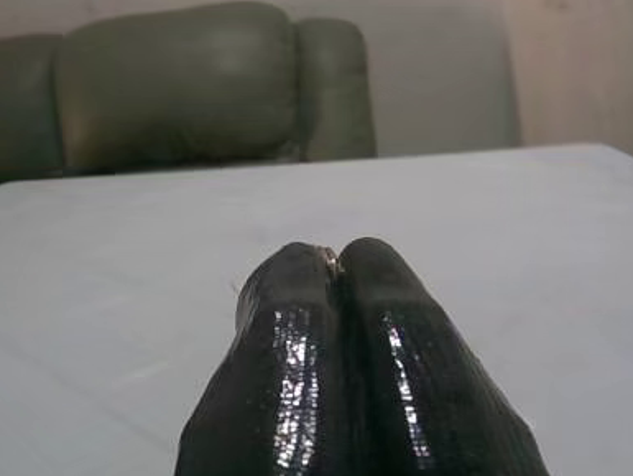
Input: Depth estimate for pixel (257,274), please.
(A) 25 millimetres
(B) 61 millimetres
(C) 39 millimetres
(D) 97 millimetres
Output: D
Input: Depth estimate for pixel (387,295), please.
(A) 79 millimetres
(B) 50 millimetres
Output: A
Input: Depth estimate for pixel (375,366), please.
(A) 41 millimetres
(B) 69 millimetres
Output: B
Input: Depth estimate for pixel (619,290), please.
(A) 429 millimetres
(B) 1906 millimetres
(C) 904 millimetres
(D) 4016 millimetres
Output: A
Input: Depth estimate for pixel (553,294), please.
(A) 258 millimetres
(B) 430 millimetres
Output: B
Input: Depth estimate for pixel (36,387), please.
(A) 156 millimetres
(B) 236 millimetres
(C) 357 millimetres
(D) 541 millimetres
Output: C
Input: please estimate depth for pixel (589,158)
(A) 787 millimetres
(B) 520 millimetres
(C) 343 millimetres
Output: A
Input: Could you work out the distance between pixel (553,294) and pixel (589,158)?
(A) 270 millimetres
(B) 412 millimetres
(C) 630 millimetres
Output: B
